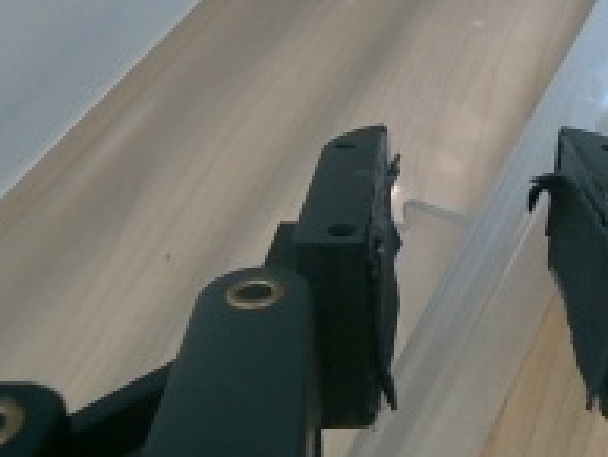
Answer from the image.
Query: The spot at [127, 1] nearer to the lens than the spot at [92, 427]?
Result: No
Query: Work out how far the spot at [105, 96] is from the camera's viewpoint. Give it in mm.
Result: The camera is 286 mm from the spot at [105, 96].
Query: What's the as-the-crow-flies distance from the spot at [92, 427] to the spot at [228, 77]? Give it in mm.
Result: It's about 218 mm.
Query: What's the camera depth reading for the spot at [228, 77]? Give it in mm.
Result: The depth is 275 mm.
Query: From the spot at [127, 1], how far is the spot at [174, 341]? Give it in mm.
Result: Best guess: 175 mm.
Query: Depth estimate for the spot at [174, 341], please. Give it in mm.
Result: 215 mm, roughly.
